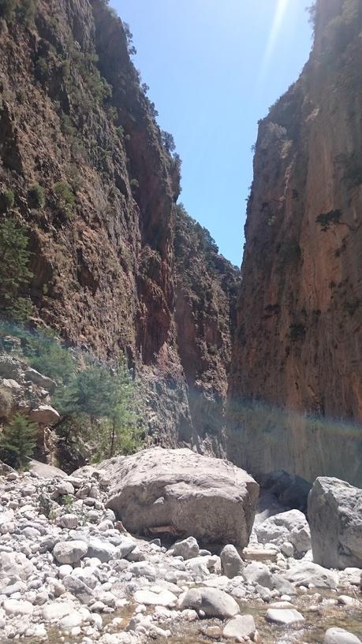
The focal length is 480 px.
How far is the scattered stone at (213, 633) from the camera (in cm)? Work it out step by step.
Opposite edges: (202, 632), (221, 632)
Physical span ≈ 15.2 cm
Span in the image = 221 - 202 = 19 px
Distance from the camera = focal length × physical span / span in the image = 480 × 15.2 / 19 = 384.0 cm
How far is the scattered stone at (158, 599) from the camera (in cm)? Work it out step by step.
Opposite edges: (133, 595), (177, 600)
Physical span ≈ 38.1 cm
Span in the image = √((177 - 133)² + (600 - 595)²) = 44 px
Distance from the camera = focal length × physical span / span in the image = 480 × 38.1 / 44 = 415.6 cm
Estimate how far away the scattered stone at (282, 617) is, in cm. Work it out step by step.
Opposite edges: (264, 616), (303, 617)
Physical span ≈ 33.0 cm
Span in the image = √((303 - 264)² + (617 - 616)²) = 39 px
Distance from the camera = focal length × physical span / span in the image = 480 × 33.0 / 39 = 406.2 cm
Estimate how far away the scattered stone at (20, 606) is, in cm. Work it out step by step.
Opposite edges: (2, 606), (33, 608)
Physical span ≈ 23.6 cm
Span in the image = √((33 - 2)² + (608 - 606)²) = 31 px
Distance from the camera = focal length × physical span / span in the image = 480 × 23.6 / 31 = 365.4 cm
